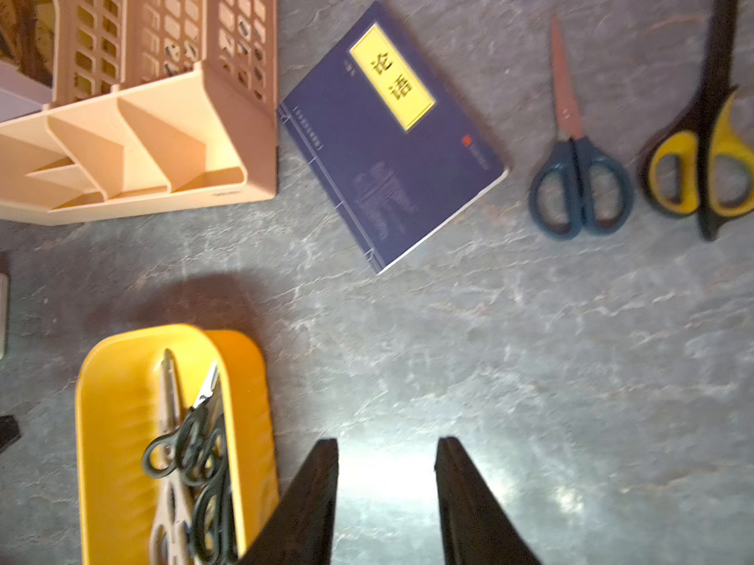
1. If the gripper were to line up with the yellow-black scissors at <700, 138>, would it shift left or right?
Right.
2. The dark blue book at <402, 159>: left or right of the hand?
Right.
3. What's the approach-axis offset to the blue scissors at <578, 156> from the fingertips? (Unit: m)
Approximately 0.186 m.
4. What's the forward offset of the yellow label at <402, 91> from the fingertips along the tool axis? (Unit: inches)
Approximately 9.7 in.
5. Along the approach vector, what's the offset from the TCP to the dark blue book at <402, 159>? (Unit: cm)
Approximately 22.1 cm.
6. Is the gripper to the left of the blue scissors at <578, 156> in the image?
Yes.
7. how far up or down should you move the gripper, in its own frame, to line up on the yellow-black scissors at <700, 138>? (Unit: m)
0.072 m up.
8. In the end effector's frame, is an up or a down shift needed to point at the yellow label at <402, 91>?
Up.
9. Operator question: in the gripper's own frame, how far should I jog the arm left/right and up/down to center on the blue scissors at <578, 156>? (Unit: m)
0.142 m right / 0.059 m up.
